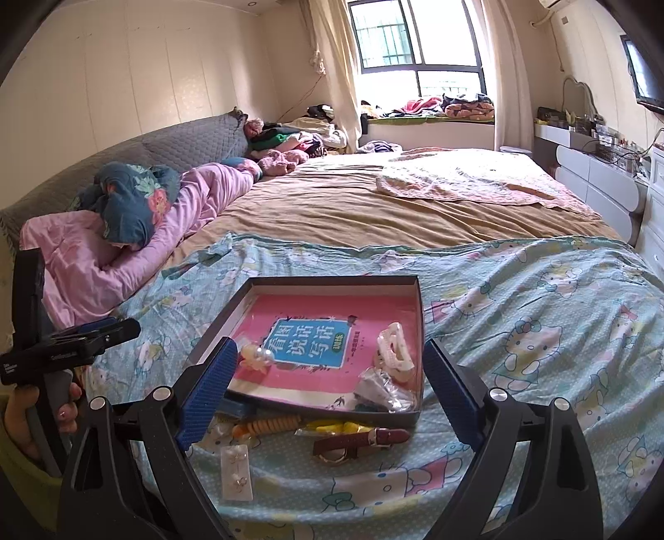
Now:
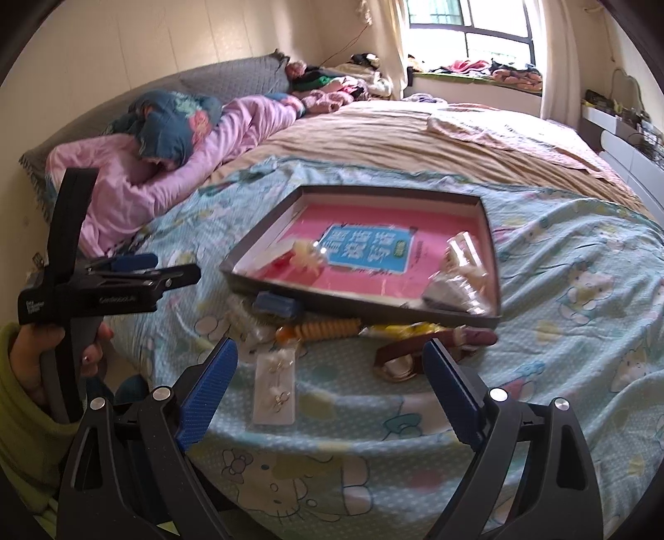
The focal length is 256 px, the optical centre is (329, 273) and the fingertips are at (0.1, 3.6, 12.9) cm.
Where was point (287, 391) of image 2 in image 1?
[245, 477]
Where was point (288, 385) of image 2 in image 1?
[245, 472]
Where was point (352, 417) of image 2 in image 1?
[297, 495]
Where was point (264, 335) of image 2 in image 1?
[224, 431]
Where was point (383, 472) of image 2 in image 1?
[325, 534]
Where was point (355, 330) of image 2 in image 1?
[296, 425]
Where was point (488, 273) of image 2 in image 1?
[415, 366]
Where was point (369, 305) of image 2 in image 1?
[304, 408]
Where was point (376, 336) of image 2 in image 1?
[309, 435]
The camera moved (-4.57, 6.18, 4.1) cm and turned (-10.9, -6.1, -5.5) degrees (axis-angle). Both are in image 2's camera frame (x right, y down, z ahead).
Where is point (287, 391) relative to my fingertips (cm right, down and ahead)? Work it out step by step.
Match in image 1: (245, 477)
Lens distortion: too large to triangulate
Estimated depth ≈ 18.2 cm
Right of the camera ≈ -3.3 cm
Down from the camera ≈ 9.2 cm
From the fingertips = (right, down, depth) - fingertips = (-3.3, 9.2, 18.2) - (0.1, 3.6, 12.9) = (-3.4, 5.6, 5.3) cm
Between the fingers? no
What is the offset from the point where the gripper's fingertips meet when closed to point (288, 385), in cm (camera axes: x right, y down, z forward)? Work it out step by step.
Match in image 1: (245, 472)
Lens distortion: too large to triangulate
Estimated depth ≈ 18.5 cm
Right of the camera ≈ -3.2 cm
Down from the camera ≈ 8.7 cm
From the fingertips = (right, down, depth) - fingertips = (-3.2, 8.7, 18.5) - (0.1, 3.6, 12.9) = (-3.3, 5.1, 5.6) cm
Between the fingers? no
